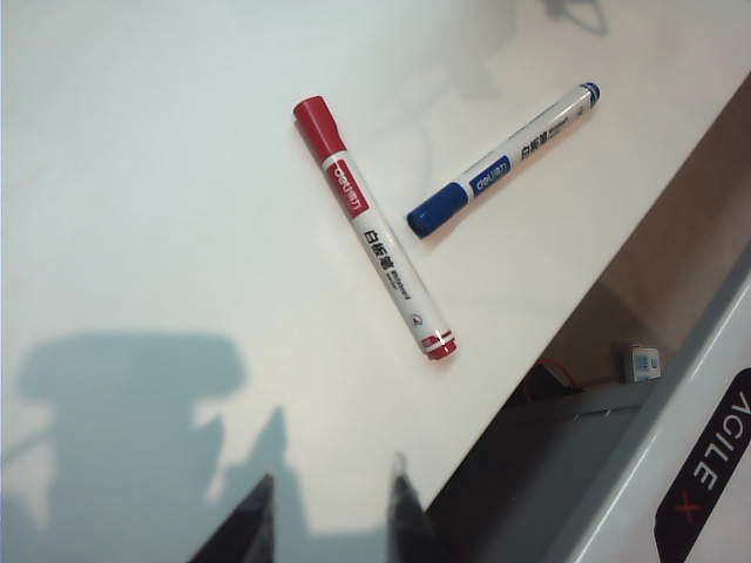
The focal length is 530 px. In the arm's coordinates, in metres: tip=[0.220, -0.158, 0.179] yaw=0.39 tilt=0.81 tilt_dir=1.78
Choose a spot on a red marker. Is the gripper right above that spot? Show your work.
Red marker: pixel (390, 260)
Spot straight below the gripper: (299, 459)
Error right in the image ~ 0.036 m
Error up in the image ~ 0.093 m
Image right, in the arm's axes = (cos(yaw), sin(yaw)) = (cos(0.39), sin(0.39)) = (0.925, 0.380)
Image up, in the arm's axes = (-sin(yaw), cos(yaw)) = (-0.380, 0.925)
Move = error right * image right + error up * image up = 0.036 * (0.925, 0.380) + 0.093 * (-0.380, 0.925) = (-0.002, 0.100) m
New position = tip + move = (0.220, -0.158) + (-0.002, 0.100) = (0.218, -0.058) m
Distance to move = sqrt((-0.002)**2 + 0.100**2) = 0.100 m
Lined up (within 0.02 m)? 0.100 >= 0.02, so no
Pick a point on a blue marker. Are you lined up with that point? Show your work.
Blue marker: pixel (434, 211)
Spot straight below the gripper: (299, 459)
Error right in the image ~ 0.058 m
Error up in the image ~ 0.121 m
Image right, in the arm's axes = (cos(yaw), sin(yaw)) = (cos(0.39), sin(0.39)) = (0.925, 0.380)
Image up, in the arm's axes = (-sin(yaw), cos(yaw)) = (-0.380, 0.925)
Move = error right * image right + error up * image up = 0.058 * (0.925, 0.380) + 0.121 * (-0.380, 0.925) = (0.008, 0.134) m
New position = tip + move = (0.220, -0.158) + (0.008, 0.134) = (0.228, -0.024) m
Distance to move = sqrt(0.008**2 + 0.134**2) = 0.134 m
Lined up (within 0.02 m)? 0.134 >= 0.02, so no
